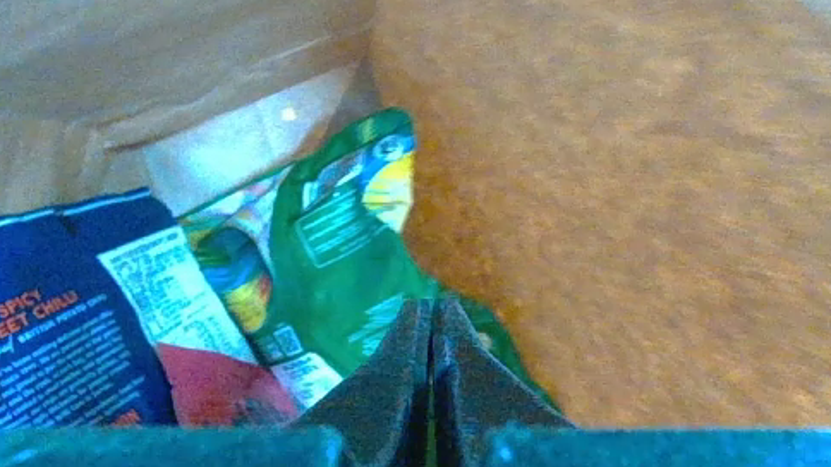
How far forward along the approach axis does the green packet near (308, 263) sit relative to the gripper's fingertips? 7.4 cm
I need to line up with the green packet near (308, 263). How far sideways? left: 4.8 cm
